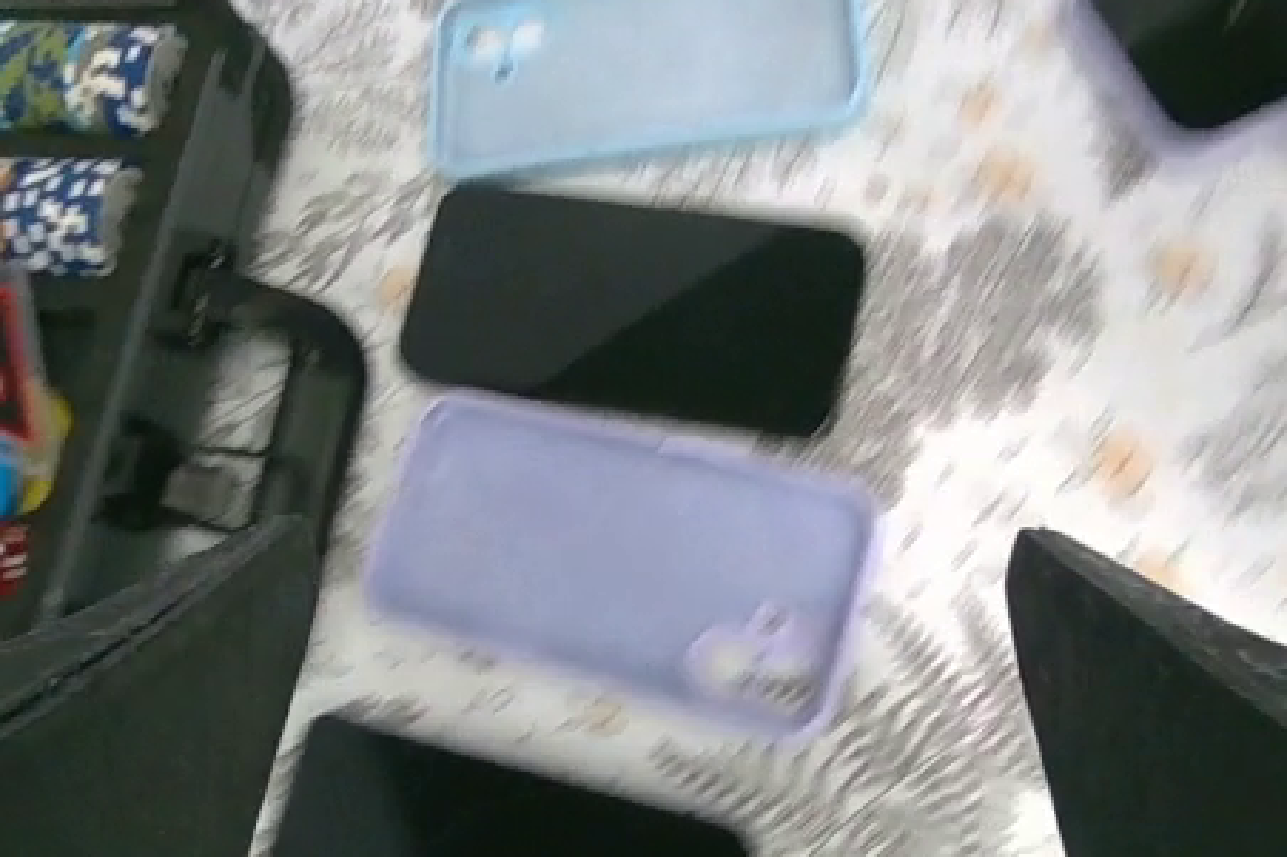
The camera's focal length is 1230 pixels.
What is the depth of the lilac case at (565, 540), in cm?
38.7
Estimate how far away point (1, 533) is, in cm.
36.5
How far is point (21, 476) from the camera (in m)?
0.379
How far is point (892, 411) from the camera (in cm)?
36.3
